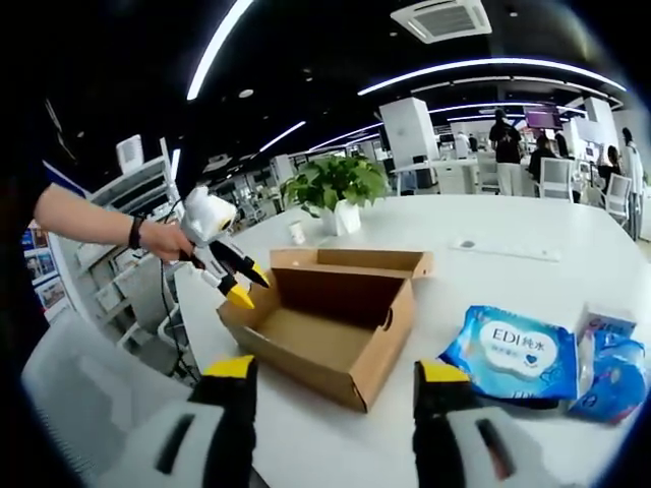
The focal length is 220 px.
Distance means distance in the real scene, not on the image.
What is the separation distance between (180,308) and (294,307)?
1.651ft

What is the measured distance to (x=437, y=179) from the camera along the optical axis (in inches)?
109.57

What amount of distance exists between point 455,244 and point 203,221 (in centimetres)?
54.3

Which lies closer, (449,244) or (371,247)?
(449,244)

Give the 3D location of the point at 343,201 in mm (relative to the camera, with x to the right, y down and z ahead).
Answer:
(30, -210, 732)

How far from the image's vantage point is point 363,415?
0.196m

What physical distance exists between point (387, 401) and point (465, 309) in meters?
0.191

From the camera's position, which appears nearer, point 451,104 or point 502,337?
point 502,337

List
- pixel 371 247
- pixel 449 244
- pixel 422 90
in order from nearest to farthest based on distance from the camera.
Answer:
1. pixel 449 244
2. pixel 371 247
3. pixel 422 90

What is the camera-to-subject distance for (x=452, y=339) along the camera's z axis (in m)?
0.253

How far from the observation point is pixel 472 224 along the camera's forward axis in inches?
22.16

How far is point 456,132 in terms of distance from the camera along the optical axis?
4734 millimetres

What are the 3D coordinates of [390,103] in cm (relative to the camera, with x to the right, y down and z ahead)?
(145.1, -417.0, 437.5)

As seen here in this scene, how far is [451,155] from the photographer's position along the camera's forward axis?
4045 millimetres

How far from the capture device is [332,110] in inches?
169.40

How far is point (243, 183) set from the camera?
546.4 cm

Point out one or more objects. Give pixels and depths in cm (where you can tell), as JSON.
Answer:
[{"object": "potted plant", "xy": [337, 189], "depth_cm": 67.8}, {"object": "open brown shoe box", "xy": [337, 334], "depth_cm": 33.0}, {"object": "grey chair", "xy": [97, 406]}]

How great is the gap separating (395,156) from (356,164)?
532.5 cm
